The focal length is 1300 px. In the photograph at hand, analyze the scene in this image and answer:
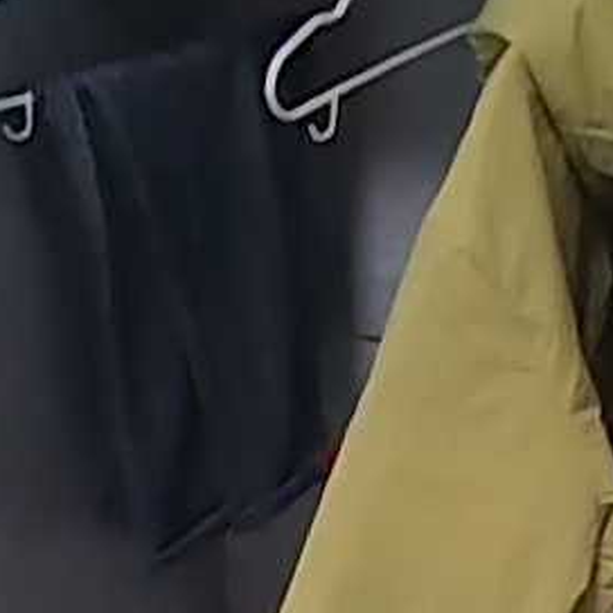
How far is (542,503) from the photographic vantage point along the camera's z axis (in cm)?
83.5

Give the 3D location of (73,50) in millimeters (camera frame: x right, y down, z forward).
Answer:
(-215, -234, 1219)

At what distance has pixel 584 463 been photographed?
0.837 metres

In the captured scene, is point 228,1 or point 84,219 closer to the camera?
point 84,219

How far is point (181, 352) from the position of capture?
108.7 centimetres

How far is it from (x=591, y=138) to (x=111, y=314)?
16.48 inches

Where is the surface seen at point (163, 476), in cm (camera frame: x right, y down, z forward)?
(-13.0, 15.4, 116.5)

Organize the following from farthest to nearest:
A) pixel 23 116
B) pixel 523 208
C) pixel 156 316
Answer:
pixel 156 316, pixel 23 116, pixel 523 208

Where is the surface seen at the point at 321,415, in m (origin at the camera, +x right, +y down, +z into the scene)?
(0.014, 0.107, 1.260)

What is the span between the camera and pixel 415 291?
2.561ft

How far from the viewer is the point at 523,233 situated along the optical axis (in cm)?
77.5

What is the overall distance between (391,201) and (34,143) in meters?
0.412

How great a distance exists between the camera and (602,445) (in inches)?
33.15

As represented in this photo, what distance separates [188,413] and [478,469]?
14.80 inches

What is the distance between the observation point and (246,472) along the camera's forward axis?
1.202m

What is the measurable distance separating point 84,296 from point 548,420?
1.371 ft

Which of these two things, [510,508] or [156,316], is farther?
[156,316]

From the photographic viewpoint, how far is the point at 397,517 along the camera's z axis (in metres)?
0.810

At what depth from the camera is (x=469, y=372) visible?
80.2cm

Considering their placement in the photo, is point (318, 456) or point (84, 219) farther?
point (318, 456)

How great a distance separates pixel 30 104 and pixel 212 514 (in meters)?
0.441

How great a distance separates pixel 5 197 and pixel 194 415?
256mm

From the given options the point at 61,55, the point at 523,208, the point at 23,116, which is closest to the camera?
the point at 523,208
